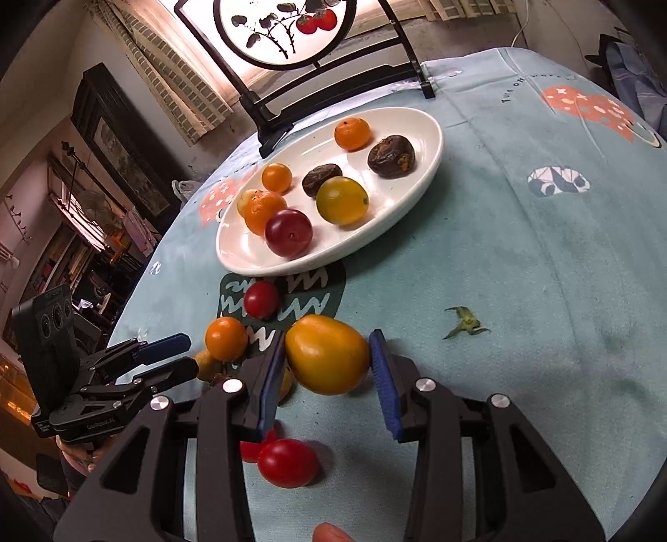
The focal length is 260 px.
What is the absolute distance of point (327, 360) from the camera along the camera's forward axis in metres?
0.102

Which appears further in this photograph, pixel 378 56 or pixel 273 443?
pixel 378 56

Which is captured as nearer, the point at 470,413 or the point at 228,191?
the point at 470,413

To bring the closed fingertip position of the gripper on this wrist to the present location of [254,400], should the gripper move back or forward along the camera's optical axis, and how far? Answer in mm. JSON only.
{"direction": "back", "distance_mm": 56}

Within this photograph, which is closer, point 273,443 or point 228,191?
point 273,443

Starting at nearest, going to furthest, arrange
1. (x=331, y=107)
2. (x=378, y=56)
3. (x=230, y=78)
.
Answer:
(x=230, y=78), (x=331, y=107), (x=378, y=56)

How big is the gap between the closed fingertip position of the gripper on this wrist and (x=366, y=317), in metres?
0.035

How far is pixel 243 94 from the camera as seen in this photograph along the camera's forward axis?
0.430 meters

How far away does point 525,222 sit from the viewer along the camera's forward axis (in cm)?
12.7

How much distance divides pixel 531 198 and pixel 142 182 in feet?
6.418

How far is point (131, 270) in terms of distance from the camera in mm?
2807

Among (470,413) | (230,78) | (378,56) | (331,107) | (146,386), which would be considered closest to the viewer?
(470,413)

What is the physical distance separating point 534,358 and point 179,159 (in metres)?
1.900

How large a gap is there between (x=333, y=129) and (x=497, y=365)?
33.5 centimetres

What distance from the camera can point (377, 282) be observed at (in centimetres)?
16.6

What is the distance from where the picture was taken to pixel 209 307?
0.839 feet

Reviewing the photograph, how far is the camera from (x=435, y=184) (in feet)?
0.629

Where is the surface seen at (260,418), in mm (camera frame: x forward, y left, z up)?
(67, 21, -45)

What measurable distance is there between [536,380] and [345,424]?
0.101 metres

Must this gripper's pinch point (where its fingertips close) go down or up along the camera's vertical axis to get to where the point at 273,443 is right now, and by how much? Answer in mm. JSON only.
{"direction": "down", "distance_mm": 52}

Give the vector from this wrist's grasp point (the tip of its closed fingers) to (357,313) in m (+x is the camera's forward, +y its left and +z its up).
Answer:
(0.031, -0.016, 0.011)

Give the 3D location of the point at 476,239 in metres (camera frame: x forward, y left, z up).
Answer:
(0.143, -0.093, 0.020)

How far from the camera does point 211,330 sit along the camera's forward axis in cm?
17.8

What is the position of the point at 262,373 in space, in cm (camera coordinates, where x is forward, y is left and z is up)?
(8.7, 2.5, -3.7)

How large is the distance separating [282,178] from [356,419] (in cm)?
26.4

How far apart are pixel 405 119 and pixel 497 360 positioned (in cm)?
25.2

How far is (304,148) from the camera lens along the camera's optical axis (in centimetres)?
33.2
